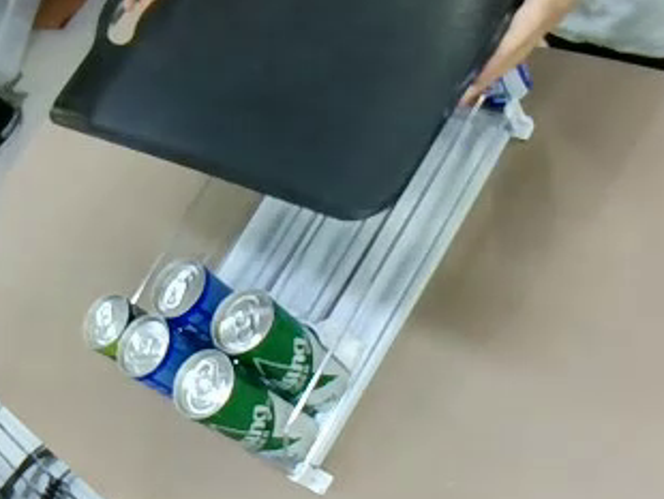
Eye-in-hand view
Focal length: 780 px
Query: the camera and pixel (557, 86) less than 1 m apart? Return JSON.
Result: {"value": true}
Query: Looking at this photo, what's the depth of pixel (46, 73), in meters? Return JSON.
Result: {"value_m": 2.987}
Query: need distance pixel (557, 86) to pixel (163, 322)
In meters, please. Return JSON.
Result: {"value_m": 0.418}
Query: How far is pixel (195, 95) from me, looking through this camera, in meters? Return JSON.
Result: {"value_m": 0.635}
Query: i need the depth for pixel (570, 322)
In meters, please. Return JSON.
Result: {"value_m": 0.590}
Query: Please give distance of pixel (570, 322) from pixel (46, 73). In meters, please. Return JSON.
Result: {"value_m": 2.856}
